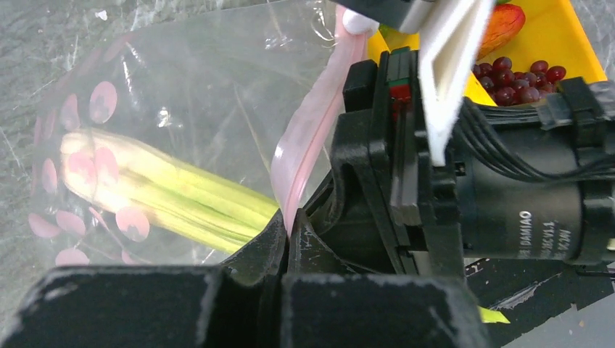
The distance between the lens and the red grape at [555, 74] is 391 mm.
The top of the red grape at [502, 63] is 47 mm above the tabletop.
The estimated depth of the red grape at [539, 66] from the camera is 406 mm.
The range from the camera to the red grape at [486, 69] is 372 mm.
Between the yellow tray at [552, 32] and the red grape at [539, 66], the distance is 41 mm.
